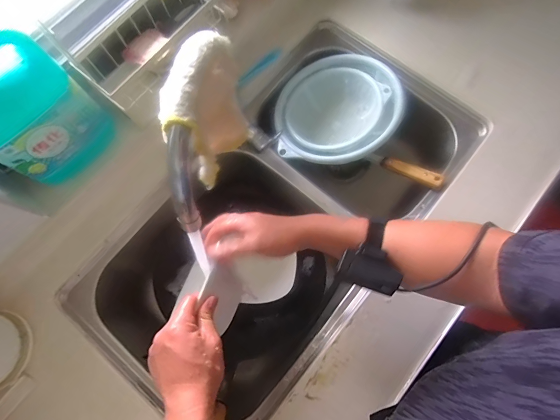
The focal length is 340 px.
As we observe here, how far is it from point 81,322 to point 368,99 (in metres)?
0.65

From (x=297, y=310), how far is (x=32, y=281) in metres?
0.46

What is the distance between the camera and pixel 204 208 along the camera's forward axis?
741 mm

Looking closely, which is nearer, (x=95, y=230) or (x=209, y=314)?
(x=209, y=314)

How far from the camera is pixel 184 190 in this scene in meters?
0.35

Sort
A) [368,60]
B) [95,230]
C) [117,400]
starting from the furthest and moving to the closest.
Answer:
[368,60] → [95,230] → [117,400]

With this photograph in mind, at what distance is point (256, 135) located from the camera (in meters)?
0.59

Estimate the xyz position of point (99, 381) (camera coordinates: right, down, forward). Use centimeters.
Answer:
(-27.6, 26.3, 52.7)

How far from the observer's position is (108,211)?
601 millimetres

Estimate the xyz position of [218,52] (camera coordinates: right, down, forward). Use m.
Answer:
(-0.065, -0.167, 0.365)

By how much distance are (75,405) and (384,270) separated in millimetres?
505

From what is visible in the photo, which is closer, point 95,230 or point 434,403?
point 434,403

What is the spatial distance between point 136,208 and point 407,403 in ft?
1.71

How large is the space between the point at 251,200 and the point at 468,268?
470 mm

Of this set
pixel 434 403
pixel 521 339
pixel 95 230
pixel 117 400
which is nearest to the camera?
pixel 521 339

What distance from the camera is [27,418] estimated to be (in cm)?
51.4

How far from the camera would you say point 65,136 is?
48.2 centimetres

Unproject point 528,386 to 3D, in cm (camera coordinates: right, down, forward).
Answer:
(19.8, 14.1, 26.8)

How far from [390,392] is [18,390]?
563 millimetres

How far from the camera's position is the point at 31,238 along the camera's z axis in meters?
0.53

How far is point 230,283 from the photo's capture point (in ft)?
1.75

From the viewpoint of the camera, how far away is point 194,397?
35.0 centimetres
